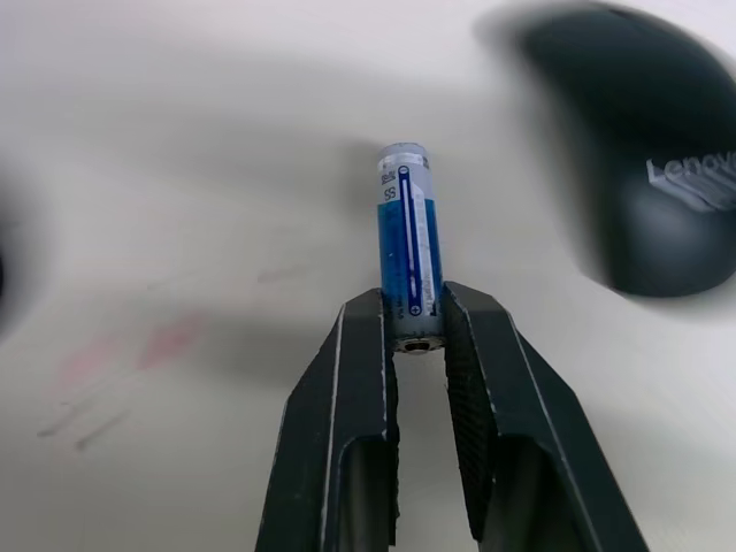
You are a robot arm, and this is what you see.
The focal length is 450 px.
In the real scene, the surface at [152, 335] and the surface at [152, 350] are separated by 0.4 centimetres, point to point.
Measured in 3D, the distance from the surface at [443, 315] to the surface at [689, 205] is 9.0 centimetres.
Relative to the camera, the surface at [443, 315] sits at a depth of 9.3 centimetres.
For the surface at [403, 204] versus the surface at [689, 205], closer to the camera is the surface at [403, 204].
From the lens, the surface at [152, 350] is about 11.2 centimetres away.
The surface at [152, 335] lies at roughly 11.4 centimetres from the camera.
The real-world distance between the surface at [251, 327] and the surface at [403, 204] is approximately 4.8 centimetres.
